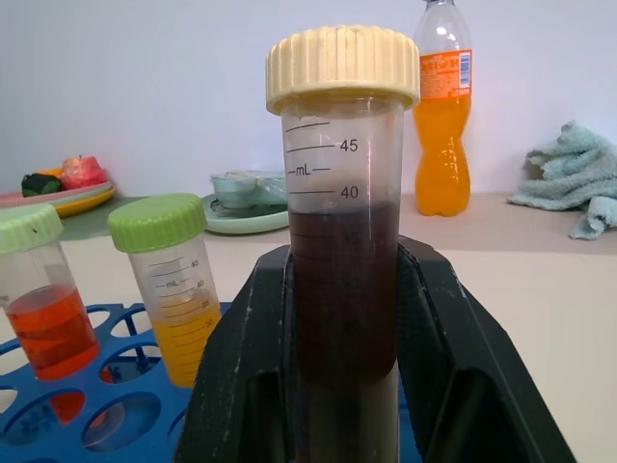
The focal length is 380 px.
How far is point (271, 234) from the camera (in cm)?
44.5
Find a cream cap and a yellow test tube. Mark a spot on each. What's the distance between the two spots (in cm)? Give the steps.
Cream cap: pixel (341, 57), depth ≈ 6.9 cm
Yellow test tube: pixel (157, 231), depth ≈ 12.2 cm
Gap across the image ≈ 6.2 cm
Depth gap = 12.2 − 6.9 = 5.3 cm
Distance = √(gap across the image² + depth gap²) = √(6.2² + 5.3²) = 8.2 cm
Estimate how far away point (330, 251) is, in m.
0.079
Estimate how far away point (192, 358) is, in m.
0.144
